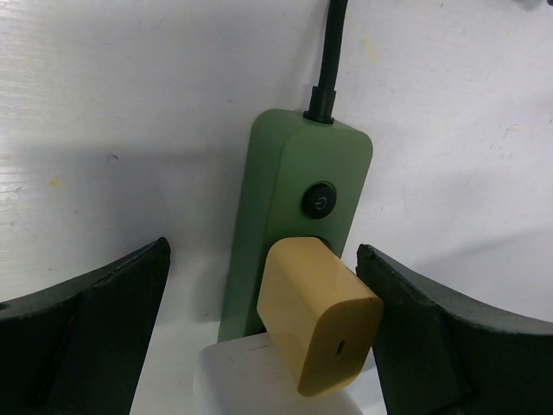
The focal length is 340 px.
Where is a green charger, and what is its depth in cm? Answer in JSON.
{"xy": [308, 160], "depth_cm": 13.1}
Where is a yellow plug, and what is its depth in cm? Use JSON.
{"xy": [320, 315], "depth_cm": 10.0}
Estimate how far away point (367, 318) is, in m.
0.110
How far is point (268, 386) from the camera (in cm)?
12.6
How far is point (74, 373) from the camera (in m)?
0.081
